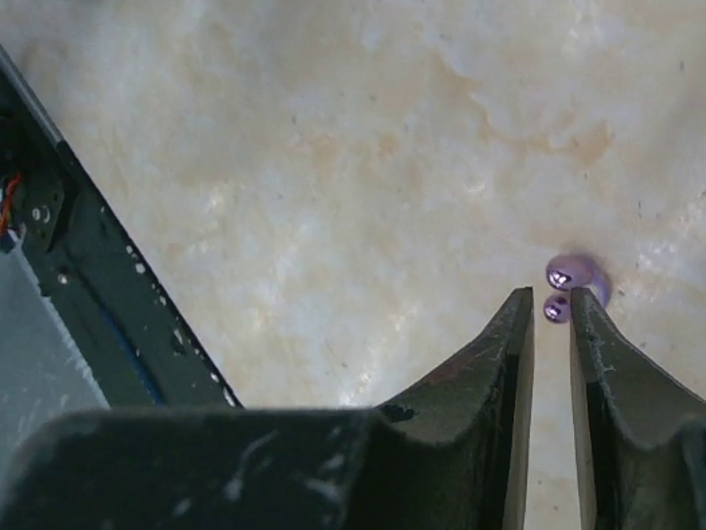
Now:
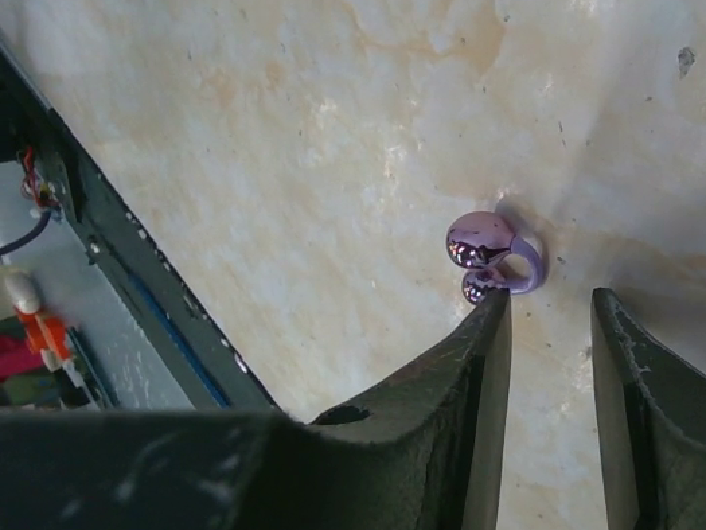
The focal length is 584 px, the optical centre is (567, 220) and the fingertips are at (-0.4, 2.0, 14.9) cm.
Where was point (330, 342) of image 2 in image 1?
[364, 368]
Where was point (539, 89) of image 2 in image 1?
[629, 181]
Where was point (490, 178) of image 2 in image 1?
[575, 235]
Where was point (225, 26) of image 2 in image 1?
[348, 104]
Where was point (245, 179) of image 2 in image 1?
[317, 223]
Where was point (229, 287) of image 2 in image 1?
[248, 320]
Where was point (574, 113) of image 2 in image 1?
[651, 198]
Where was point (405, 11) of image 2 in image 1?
[533, 119]
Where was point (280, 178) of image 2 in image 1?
[361, 224]
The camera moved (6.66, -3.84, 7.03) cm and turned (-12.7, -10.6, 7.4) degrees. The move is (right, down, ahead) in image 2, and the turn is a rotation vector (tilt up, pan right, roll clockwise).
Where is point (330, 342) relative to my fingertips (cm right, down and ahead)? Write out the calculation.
In image 1: (364, 368)
Lens distortion: small
With the camera's turn undone = (364, 368) rotated by (12.7, 10.6, -7.4) degrees = (495, 248)
Parallax in x = 495 - 330 = 165 px
Pixels from centre = 495 - 567 = -72 px
Depth = (focal length · move right - pixels from centre · move ahead) / parallax = (584 · 6.66 - (-72) · 7.03) / 165 = (3889.44 - (-506.16)) / 165 = 4395.6 / 165 = 26.6 cm
Right of the camera ≈ -11.0 cm
Down from the camera ≈ 5.6 cm
From the fingertips = (right, down, depth) - fingertips = (-11.0, 5.6, 26.6) - (-0.4, 2.0, 14.9) = (-10.6, 3.6, 11.7) cm
Would closing now pinch that exact spot? no
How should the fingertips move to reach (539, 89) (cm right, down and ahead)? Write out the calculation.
In image 1: (629, 181)
Lens distortion: small
With the camera's turn undone = (629, 181) rotated by (12.7, 10.6, -7.4) degrees = (732, 27)
Parallax in x = 732 - 539 = 193 px
Pixels from centre = 732 - 567 = 165 px
Depth = (focal length · move right - pixels from centre · move ahead) / parallax = (584 · 6.66 - 165 · 7.03) / 193 = (3889.44 - 1159.95) / 193 = 2729.49 / 193 = 14.1 cm
Right of the camera = (x - centre x) · depth / focal length = (539 - 567) · 14.1 / 584 = -0.7 cm
Down from the camera = (y - centre y) · depth / focal length = (89 - 220) · 14.1 / 584 = -3.2 cm
From the fingertips = (right, down, depth) - fingertips = (-0.7, -3.2, 14.1) - (-0.4, 2.0, 14.9) = (-0.3, -5.2, -0.8) cm
Would closing now pinch that exact spot? no
